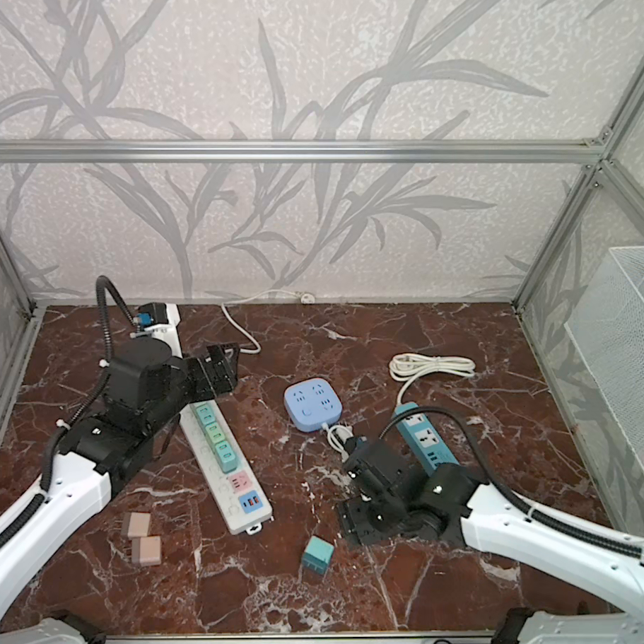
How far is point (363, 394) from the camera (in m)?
1.087
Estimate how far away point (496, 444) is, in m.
1.010
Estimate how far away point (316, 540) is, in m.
0.867
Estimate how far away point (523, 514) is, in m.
0.524
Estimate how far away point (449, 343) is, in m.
1.180
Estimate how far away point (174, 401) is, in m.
0.659
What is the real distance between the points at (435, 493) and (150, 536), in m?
0.507
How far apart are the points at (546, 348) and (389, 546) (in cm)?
65.3
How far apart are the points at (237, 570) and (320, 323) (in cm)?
58.5
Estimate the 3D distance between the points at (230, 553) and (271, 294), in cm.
63.7
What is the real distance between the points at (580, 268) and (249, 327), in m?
0.713
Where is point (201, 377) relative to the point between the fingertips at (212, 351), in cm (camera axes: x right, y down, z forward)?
-0.6, 3.4, -10.1
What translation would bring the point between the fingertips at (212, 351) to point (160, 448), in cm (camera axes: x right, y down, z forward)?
-6.2, 13.0, -9.2
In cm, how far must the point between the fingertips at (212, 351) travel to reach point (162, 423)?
18.0
